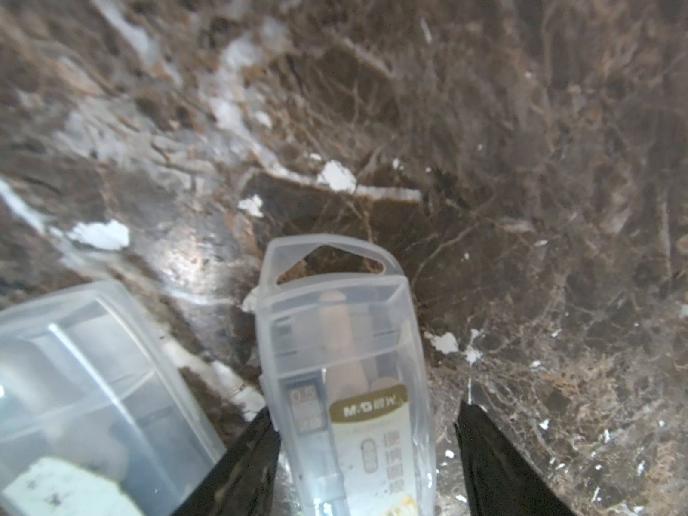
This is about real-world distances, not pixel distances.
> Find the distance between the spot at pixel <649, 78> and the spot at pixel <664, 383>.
12.5 centimeters
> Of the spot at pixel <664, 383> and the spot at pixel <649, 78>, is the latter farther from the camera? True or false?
False
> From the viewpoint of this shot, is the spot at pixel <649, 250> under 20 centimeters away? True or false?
True
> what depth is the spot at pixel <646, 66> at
7.5 centimeters
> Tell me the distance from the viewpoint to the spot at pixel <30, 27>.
6.2 centimeters
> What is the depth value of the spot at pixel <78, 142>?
6.9 centimeters
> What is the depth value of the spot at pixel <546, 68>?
7.3 centimeters
